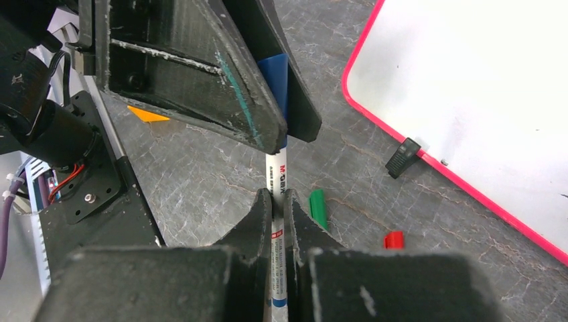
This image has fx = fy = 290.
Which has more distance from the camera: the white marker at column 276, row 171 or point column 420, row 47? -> Point column 420, row 47
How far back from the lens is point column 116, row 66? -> 12.0 cm
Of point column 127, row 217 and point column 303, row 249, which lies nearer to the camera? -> Point column 303, row 249
